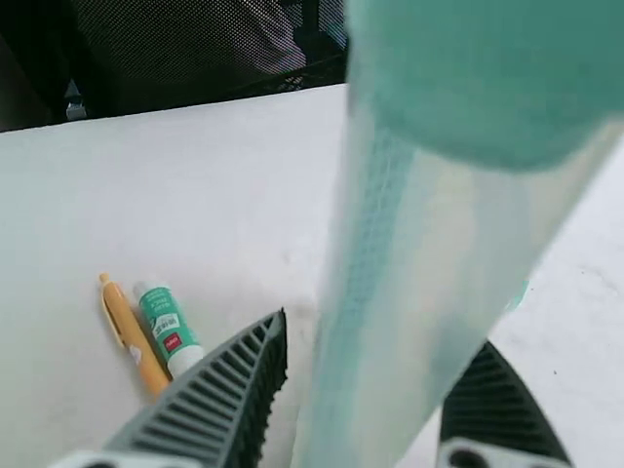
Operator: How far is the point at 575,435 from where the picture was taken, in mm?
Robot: 210 millimetres
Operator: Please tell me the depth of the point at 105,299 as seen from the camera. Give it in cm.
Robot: 27.9 centimetres
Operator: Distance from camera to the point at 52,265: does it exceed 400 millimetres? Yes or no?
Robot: No
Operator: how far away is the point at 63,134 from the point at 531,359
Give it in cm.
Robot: 44.8 centimetres
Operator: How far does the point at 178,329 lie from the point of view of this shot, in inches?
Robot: 9.9 inches
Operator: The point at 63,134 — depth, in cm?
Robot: 43.8 centimetres
